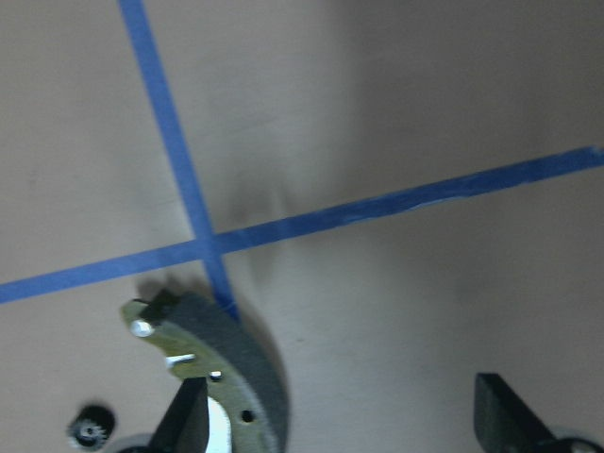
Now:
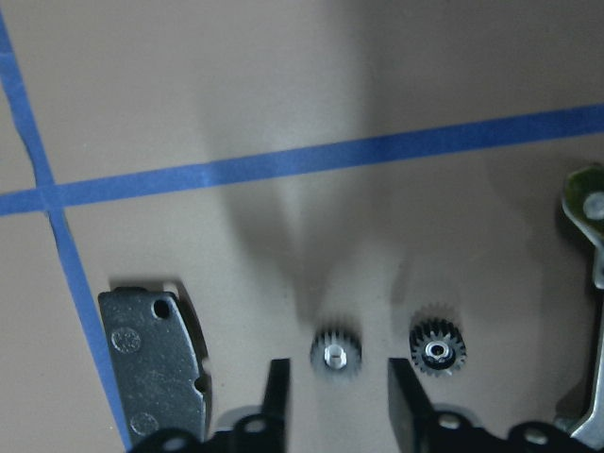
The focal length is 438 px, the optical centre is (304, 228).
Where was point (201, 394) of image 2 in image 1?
out of view
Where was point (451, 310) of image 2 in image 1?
[105, 399]
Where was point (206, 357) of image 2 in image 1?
out of view
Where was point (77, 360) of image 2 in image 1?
out of view
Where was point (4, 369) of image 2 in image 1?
out of view
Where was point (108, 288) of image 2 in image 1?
out of view
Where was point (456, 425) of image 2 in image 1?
on the gripper
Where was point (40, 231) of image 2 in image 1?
out of view
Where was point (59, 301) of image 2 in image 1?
out of view
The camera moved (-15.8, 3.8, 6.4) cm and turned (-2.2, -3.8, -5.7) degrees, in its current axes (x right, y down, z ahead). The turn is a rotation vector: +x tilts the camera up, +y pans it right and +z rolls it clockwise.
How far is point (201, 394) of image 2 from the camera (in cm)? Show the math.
In image 1: out of view, so can't triangulate
Estimated depth ≈ 19.7 cm
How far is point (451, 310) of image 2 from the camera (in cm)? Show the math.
In image 1: (105, 399)
Lens distortion: small
Corrected for the turn = (105, 399) rotated by (2.2, 3.8, 5.7) degrees = (127, 357)
Shift in x = 127 - 451 = -324 px
Pixels from centre = 127 - 304 = -177 px
Depth = (focal length × move right - pixels from centre × move ahead) / shift = (438 × (-15.8) - (-177) × 6.4) / (-324) = (-6920.4 - (-1132.8)) / (-324) = -5787.6 / (-324) = 17.9 cm
